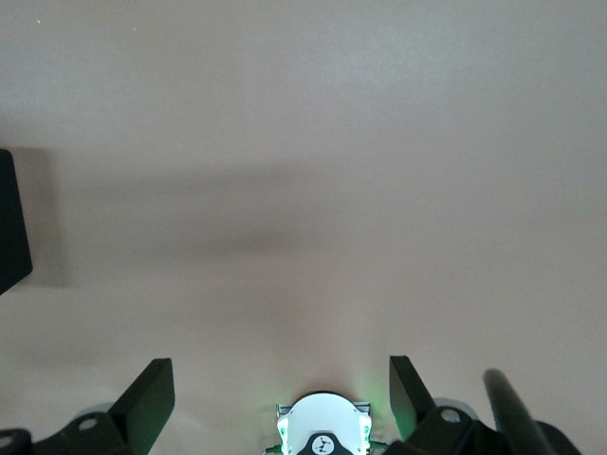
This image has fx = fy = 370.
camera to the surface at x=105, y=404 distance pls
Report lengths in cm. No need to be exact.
76
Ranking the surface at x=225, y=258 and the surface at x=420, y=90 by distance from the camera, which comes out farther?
surface at x=225, y=258
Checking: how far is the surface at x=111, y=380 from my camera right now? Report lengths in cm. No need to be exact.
75
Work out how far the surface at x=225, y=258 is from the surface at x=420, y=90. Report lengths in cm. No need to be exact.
42
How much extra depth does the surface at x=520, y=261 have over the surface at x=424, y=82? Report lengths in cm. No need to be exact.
8
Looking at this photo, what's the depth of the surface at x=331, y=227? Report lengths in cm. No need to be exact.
62
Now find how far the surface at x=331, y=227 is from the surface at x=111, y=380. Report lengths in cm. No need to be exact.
56
